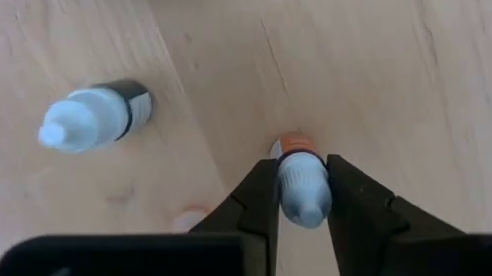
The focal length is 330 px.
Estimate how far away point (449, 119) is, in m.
0.138
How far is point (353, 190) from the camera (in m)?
0.077
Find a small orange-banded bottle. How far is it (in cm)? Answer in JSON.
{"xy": [306, 197], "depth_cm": 8.5}
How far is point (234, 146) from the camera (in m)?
0.135
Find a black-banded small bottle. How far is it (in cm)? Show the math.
Location: (104, 111)
Edge pixels: (87, 89), (102, 146)
Apparent span = √((102 - 87)² + (146 - 89)²) = 59 px
True span ≈ 1.7 cm
Depth = focal length · true span / apparent span = 330 · 1.7 / 59 = 9.5 cm
